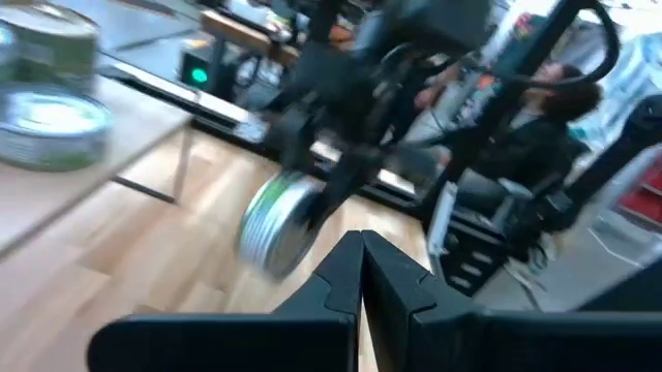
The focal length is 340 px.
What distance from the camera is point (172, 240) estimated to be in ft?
1.431

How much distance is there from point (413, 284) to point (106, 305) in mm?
379

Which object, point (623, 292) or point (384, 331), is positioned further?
point (623, 292)

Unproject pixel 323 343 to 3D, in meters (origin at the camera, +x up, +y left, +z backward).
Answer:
(-0.016, 0.001, -0.035)

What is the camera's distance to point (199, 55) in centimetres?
205.5

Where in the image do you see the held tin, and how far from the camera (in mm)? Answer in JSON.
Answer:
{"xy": [276, 223], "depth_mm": 243}

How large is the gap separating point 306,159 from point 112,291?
0.842 ft

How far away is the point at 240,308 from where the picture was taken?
1.306 feet

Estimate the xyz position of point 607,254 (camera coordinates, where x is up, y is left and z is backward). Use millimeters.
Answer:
(-620, -2578, -3113)

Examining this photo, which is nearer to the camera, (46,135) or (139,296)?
(46,135)

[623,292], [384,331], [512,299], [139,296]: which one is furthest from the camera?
[512,299]

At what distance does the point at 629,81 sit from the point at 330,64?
2940 millimetres

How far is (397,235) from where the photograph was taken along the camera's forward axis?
664 millimetres

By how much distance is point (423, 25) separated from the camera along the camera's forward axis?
0.230 meters

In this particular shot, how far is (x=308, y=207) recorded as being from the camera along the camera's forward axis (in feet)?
0.888

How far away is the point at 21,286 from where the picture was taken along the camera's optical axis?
0.321 metres

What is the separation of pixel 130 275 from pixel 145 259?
0.026 meters

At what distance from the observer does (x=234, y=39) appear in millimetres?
1585
